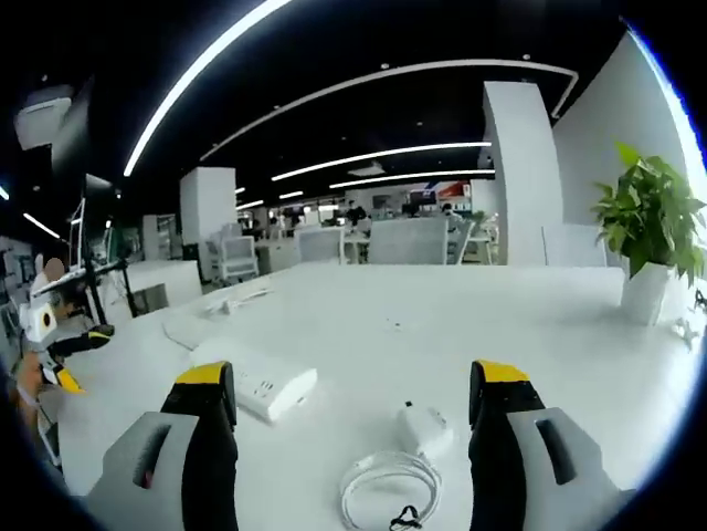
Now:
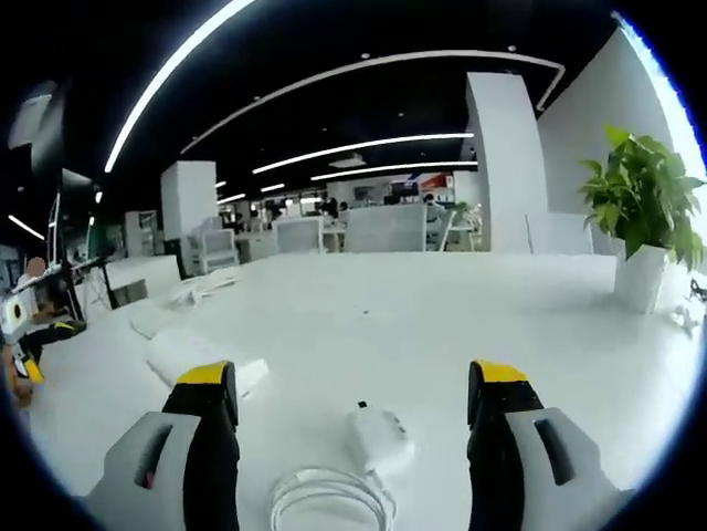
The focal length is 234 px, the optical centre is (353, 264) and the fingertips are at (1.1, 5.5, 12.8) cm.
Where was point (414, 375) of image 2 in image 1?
[446, 379]
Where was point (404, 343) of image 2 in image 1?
[435, 352]
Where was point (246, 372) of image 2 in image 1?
[298, 381]
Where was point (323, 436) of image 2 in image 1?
[375, 431]
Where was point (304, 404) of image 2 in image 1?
[355, 406]
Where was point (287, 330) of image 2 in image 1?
[328, 340]
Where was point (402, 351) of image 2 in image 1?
[434, 358]
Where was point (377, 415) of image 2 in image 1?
[423, 411]
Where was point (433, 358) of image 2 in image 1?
[460, 365]
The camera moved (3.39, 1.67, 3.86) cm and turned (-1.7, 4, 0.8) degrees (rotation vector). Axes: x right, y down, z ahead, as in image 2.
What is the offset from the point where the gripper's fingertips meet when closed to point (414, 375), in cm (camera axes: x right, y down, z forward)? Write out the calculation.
In image 1: (446, 379)
Lens distortion: too large to triangulate
Estimated depth ≈ 22.0 cm
Right of the camera ≈ 6.5 cm
Down from the camera ≈ 11.7 cm
From the fingertips = (right, down, depth) - fingertips = (6.5, 11.7, 22.0) - (1.1, 5.5, 12.8) = (5.4, 6.2, 9.2) cm
Is that point where the fingertips would close? no
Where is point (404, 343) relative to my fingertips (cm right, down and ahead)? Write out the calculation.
In image 1: (435, 352)
Lens distortion: too large to triangulate
Estimated depth ≈ 28.4 cm
Right of the camera ≈ 6.6 cm
Down from the camera ≈ 10.2 cm
From the fingertips = (right, down, depth) - fingertips = (6.6, 10.2, 28.4) - (1.1, 5.5, 12.8) = (5.5, 4.7, 15.6) cm
Is that point where the fingertips would close? no
